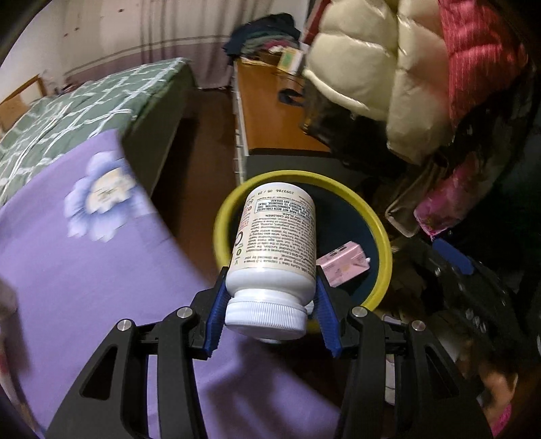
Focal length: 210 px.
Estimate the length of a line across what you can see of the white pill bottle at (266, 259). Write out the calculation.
Real span ≈ 4.0 cm
Edge pixels: (231, 259), (315, 261)
Apparent span = √((315 − 231)² + (261 − 259)²) = 84 px
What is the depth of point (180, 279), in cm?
14.9
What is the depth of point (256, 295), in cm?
8.2
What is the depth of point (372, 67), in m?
0.218
